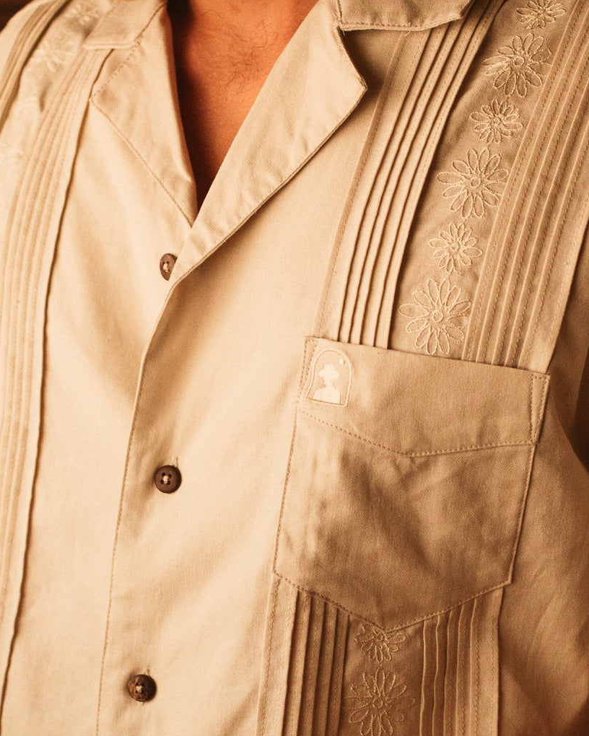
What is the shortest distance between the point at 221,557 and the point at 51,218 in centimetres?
35

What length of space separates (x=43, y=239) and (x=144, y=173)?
12cm

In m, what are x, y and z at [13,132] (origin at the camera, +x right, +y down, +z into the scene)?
(-0.27, -0.23, 1.25)

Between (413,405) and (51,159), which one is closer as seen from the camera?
(413,405)

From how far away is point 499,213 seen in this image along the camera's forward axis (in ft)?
3.24

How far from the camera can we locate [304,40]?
3.52ft

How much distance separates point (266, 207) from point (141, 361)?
17 cm

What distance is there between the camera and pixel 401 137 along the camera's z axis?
1.02m

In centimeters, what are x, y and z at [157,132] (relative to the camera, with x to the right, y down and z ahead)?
(-12, -21, 113)

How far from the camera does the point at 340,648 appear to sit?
3.30 ft

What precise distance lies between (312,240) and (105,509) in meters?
0.29

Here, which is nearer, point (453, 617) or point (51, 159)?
point (453, 617)

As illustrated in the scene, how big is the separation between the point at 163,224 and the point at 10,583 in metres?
0.35

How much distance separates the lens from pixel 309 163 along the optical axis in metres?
1.05

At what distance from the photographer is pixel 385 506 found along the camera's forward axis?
1004 millimetres

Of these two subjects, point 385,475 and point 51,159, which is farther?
point 51,159

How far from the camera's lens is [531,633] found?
1023 mm

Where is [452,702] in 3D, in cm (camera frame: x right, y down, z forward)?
(12, 26, 103)

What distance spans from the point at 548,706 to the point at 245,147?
0.51 m

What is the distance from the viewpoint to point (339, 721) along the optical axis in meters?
1.01

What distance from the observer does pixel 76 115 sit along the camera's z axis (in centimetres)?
121
